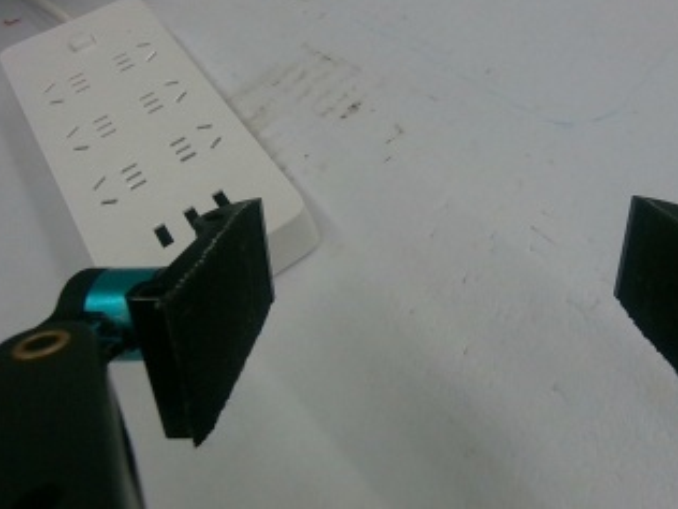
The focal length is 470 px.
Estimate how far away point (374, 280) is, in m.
0.213
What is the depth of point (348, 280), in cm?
21.3
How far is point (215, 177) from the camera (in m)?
0.210
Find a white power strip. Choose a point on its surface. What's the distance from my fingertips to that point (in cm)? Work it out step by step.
Where the fingertips would meet: at (444, 278), depth ≈ 11.2 cm
White power strip: at (155, 157), depth ≈ 21.9 cm
Ahead = object depth − fingertip depth = 21.9 − 11.2 = 10.7 cm
Right of the fingertips ≈ -12.8 cm
Down from the fingertips ≈ -5.0 cm
Straight-line distance = √(ahead² + right² + down²) = √(10.7² + (-12.8)² + (-5.0)²) = 17.4 cm
